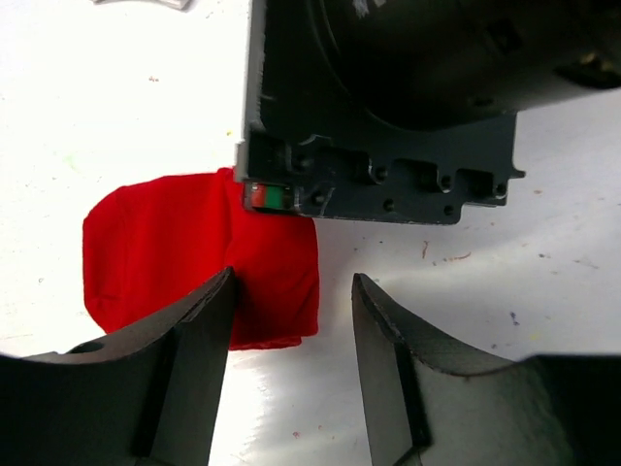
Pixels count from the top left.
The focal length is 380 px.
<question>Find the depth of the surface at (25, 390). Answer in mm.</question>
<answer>45 mm</answer>
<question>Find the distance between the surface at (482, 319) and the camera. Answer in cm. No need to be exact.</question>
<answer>18 cm</answer>
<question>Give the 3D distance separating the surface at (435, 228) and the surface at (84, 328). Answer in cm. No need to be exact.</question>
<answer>18 cm</answer>
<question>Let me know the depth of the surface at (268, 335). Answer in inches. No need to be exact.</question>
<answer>6 in</answer>
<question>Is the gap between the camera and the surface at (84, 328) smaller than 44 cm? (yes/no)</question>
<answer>Yes</answer>
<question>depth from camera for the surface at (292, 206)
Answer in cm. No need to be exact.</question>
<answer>9 cm</answer>
